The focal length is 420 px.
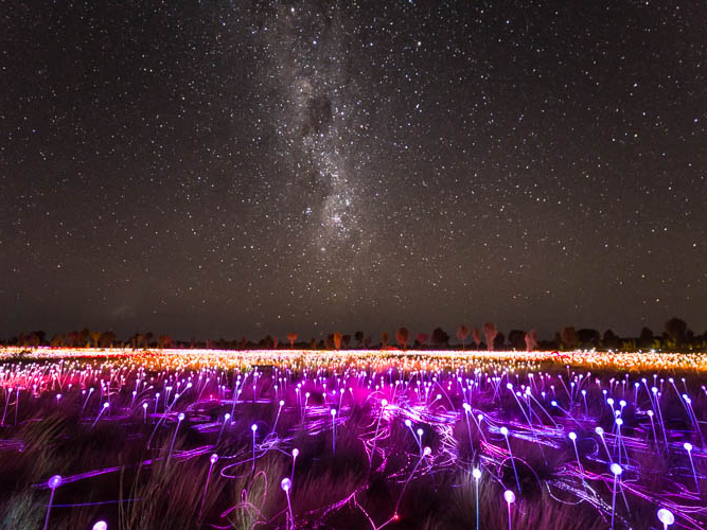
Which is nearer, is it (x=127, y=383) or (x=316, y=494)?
(x=316, y=494)

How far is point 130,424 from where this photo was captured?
5.47 m

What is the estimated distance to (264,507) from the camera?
286 centimetres

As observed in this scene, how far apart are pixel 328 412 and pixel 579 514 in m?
3.94

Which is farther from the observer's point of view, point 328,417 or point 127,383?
point 127,383

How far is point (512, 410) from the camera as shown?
22.1 ft

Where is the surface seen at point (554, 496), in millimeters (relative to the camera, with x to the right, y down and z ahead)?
(1613, 1863, 3391)

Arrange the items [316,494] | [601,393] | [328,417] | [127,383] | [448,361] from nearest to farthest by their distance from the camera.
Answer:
[316,494] → [328,417] → [601,393] → [127,383] → [448,361]

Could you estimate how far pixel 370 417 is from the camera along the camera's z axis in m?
6.15

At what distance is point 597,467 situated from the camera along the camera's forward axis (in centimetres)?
411

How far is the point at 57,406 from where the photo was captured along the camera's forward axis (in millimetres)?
5919

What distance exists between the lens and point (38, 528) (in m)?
2.51

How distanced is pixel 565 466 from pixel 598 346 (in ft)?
139

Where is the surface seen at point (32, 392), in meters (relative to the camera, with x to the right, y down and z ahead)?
(-5.37, 2.15, 7.06)

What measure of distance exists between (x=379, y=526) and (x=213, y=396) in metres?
5.58

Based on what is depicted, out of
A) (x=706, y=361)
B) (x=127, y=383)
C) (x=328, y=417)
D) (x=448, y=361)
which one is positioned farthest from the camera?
(x=448, y=361)

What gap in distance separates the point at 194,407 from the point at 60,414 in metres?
1.92

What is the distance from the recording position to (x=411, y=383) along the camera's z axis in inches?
398

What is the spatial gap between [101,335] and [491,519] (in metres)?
70.0

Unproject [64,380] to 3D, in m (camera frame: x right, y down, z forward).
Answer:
(-6.24, 2.50, 9.11)

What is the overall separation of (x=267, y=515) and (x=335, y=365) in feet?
42.2

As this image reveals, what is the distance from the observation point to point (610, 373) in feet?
37.6

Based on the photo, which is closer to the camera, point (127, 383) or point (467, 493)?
point (467, 493)
